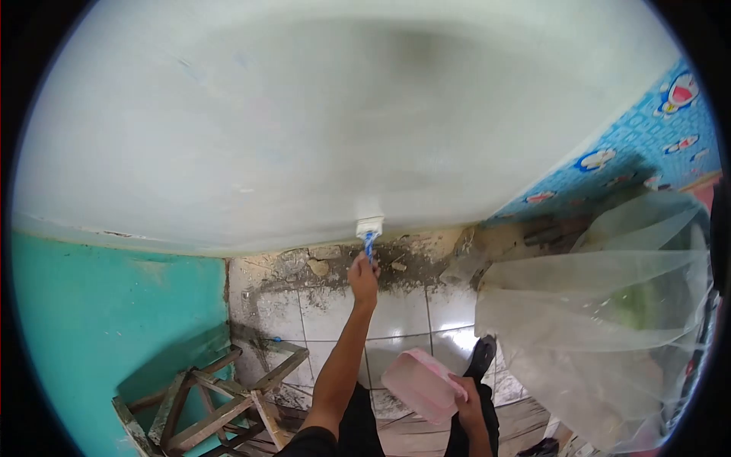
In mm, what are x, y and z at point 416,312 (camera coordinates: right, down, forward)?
(202, 331, 981)

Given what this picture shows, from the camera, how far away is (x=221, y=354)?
3.499 ft

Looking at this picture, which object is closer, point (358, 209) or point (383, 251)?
point (358, 209)

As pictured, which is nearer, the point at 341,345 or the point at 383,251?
the point at 341,345

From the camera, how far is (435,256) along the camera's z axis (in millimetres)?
1007

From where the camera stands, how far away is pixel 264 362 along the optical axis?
43.78 inches

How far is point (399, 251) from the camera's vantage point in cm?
103.2

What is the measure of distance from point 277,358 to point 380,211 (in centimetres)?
105.3

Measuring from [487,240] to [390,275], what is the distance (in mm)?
461

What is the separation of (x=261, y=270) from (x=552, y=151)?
129.9cm

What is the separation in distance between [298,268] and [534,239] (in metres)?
1.080

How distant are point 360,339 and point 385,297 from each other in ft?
1.855

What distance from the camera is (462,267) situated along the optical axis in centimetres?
88.2

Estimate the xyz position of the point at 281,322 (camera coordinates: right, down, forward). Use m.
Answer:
(-0.468, 0.445, 1.109)

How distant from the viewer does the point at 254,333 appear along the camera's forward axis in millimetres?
1150

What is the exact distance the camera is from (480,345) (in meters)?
0.873

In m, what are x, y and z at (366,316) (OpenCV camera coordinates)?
(-0.009, 0.168, 0.481)

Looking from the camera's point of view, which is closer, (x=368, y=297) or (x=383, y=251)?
(x=368, y=297)

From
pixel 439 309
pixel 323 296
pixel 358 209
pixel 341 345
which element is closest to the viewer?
pixel 341 345

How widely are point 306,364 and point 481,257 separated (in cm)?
100.9

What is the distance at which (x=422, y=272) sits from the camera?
39.67 inches

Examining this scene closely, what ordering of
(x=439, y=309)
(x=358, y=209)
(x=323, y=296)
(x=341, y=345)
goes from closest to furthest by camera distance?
(x=341, y=345), (x=358, y=209), (x=439, y=309), (x=323, y=296)

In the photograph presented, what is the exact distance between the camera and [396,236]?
40.73 inches
